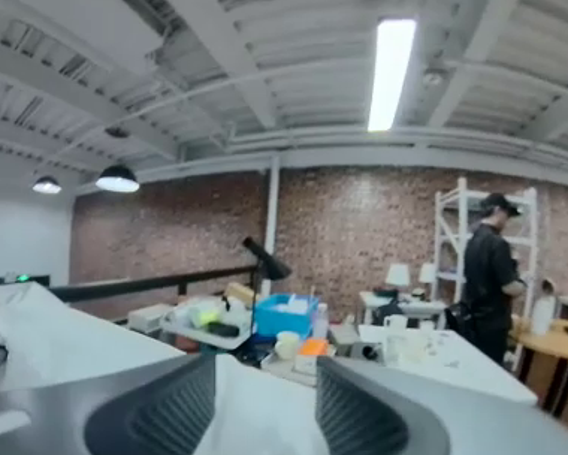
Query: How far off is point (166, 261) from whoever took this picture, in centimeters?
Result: 351.7cm
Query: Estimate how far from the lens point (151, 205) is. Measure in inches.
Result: 148.5in
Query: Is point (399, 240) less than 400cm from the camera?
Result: yep
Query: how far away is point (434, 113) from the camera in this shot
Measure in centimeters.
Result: 199.4cm
